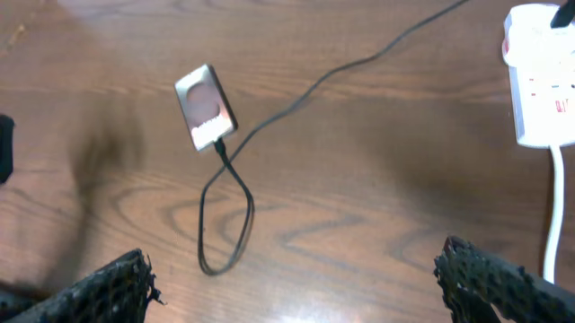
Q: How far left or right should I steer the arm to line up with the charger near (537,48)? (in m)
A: right by 0.295 metres
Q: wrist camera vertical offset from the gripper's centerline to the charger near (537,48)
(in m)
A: up by 0.049 metres
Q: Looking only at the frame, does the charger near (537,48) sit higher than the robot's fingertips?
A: yes
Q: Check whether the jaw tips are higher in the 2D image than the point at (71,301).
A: yes
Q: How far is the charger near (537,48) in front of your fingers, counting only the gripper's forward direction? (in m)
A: 0.294 metres
